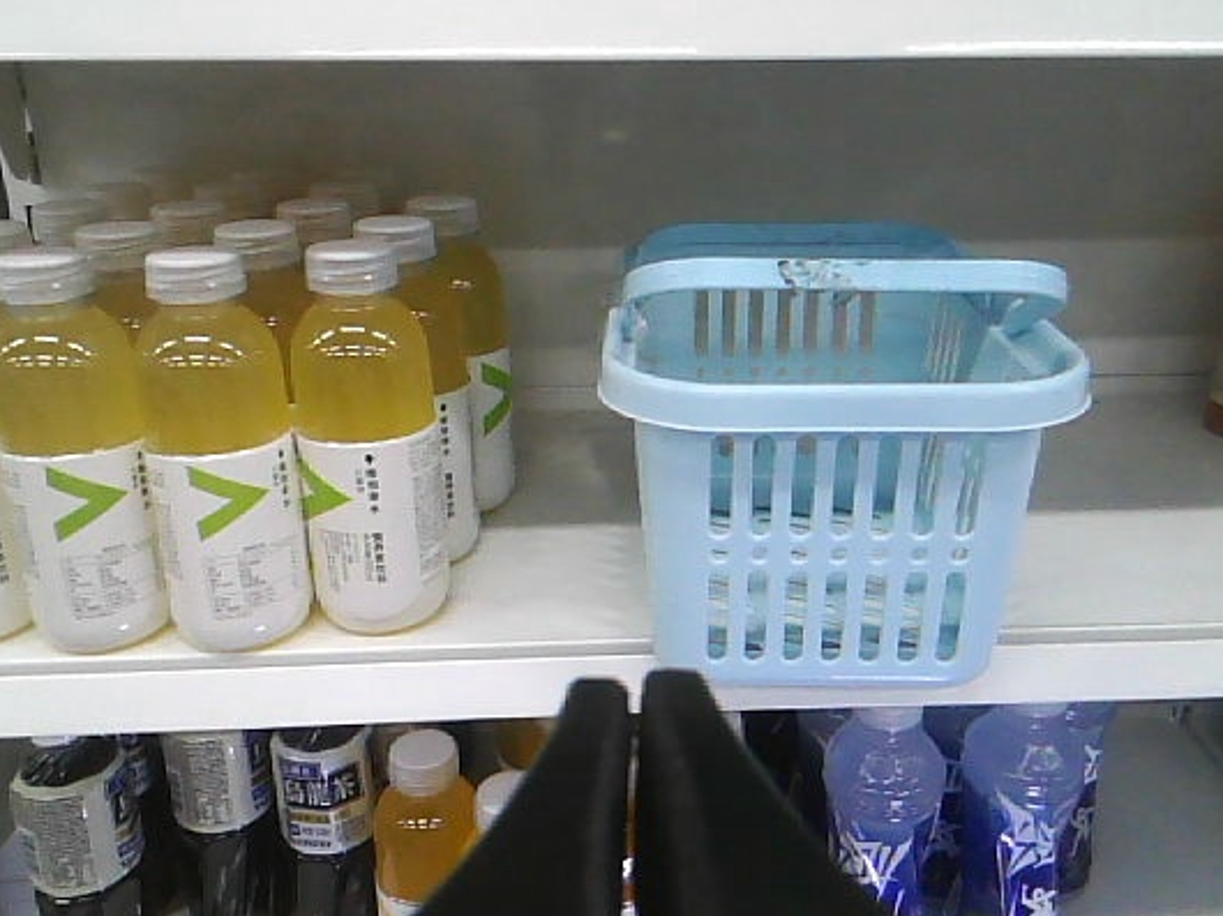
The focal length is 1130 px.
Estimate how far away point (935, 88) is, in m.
0.791
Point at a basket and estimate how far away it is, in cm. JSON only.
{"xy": [841, 411], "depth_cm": 43.0}
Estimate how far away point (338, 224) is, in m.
0.611
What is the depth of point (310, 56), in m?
0.423
